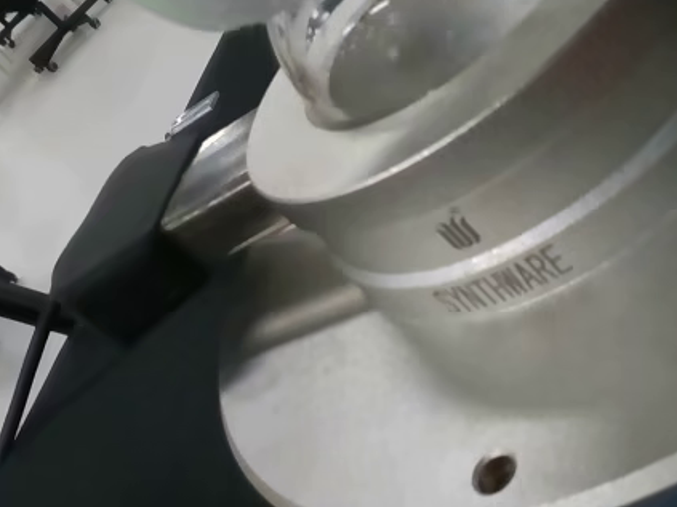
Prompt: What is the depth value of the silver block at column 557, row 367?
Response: About 117 millimetres.

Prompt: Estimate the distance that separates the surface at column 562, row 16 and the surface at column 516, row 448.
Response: About 50 millimetres.

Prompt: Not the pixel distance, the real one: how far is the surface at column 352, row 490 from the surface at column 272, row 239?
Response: About 73 millimetres.

